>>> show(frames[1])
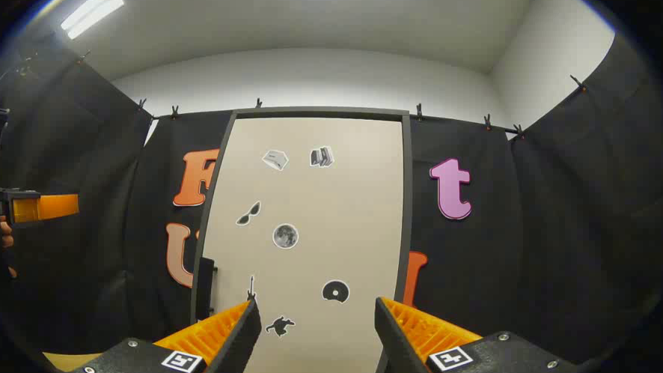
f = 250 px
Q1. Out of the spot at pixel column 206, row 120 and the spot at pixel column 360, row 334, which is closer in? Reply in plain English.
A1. The nearer one is the spot at pixel column 360, row 334.

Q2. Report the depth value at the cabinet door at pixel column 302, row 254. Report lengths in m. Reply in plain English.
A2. Looks like 0.394 meters.

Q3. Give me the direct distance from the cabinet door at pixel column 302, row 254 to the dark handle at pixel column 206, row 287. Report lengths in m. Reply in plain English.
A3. Looks like 0.197 meters.

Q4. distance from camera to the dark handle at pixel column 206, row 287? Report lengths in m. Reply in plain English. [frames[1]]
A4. It's about 0.360 meters away.

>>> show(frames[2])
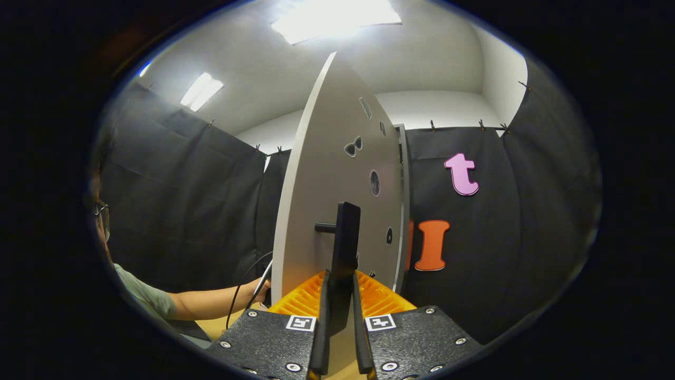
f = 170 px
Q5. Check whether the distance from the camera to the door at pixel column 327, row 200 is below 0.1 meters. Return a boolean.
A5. false

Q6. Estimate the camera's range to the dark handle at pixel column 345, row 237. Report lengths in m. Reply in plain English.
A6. About 0.126 meters.

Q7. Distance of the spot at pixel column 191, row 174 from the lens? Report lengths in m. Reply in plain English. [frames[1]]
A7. It's 1.033 meters away.

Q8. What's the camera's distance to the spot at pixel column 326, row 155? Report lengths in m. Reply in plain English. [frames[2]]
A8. About 0.168 meters.

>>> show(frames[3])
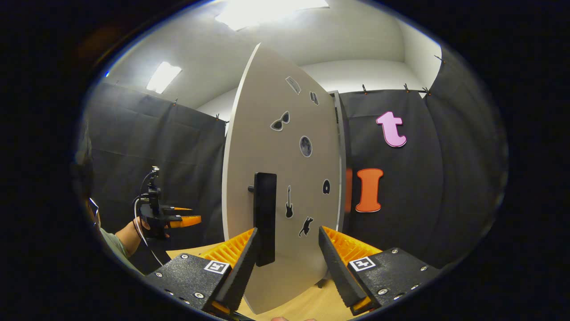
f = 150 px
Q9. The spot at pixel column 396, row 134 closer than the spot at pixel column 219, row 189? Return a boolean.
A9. true

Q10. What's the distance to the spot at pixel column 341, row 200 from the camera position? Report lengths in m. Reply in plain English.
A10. The spot at pixel column 341, row 200 sits about 0.389 meters away.

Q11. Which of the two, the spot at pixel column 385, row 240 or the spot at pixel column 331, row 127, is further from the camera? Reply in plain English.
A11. The spot at pixel column 385, row 240.

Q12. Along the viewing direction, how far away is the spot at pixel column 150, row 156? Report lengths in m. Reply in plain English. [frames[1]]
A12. Close to 1.104 meters.

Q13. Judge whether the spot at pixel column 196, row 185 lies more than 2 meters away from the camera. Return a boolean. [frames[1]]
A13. false

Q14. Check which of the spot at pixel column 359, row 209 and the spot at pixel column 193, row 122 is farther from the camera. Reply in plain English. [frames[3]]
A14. The spot at pixel column 193, row 122, by depth.

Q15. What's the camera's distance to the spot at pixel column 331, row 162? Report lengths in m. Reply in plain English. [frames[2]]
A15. I'd say 0.174 meters.

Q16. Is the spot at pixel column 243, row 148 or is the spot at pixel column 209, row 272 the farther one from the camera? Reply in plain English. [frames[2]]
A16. The farther one is the spot at pixel column 243, row 148.

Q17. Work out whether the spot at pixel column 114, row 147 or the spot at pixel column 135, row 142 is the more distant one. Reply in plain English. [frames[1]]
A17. the spot at pixel column 135, row 142

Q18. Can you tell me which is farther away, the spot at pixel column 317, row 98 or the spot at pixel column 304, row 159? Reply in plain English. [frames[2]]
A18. The spot at pixel column 317, row 98 is further away.

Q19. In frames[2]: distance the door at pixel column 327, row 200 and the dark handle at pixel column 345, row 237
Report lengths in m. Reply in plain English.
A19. About 0.051 meters.

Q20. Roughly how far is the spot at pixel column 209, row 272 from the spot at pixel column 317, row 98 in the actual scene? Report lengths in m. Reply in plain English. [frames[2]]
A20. Best guess: 1.347 meters.

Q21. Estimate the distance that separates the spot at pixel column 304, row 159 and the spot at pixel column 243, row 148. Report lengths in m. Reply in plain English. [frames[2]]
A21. Around 1.768 meters, point to point.

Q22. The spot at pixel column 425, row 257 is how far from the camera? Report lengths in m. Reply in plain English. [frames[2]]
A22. 0.706 meters from the camera.

